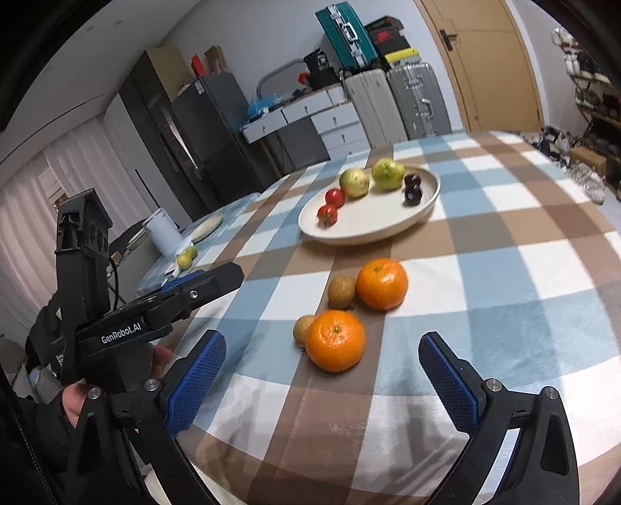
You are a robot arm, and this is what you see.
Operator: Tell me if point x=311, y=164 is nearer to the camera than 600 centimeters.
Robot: yes
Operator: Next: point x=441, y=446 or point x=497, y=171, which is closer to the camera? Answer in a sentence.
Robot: Point x=441, y=446 is closer to the camera.
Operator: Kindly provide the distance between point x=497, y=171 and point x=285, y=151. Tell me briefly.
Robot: Around 233.7 centimeters, point to point.
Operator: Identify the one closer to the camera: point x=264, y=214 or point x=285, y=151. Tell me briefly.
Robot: Closer: point x=264, y=214
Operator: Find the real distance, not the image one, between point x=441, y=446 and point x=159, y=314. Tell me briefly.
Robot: Around 17.2 centimeters, point to point.
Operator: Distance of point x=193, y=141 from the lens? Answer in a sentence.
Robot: The depth is 192.0 centimeters.
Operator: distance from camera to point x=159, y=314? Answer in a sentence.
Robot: It's 10.4 centimeters away.
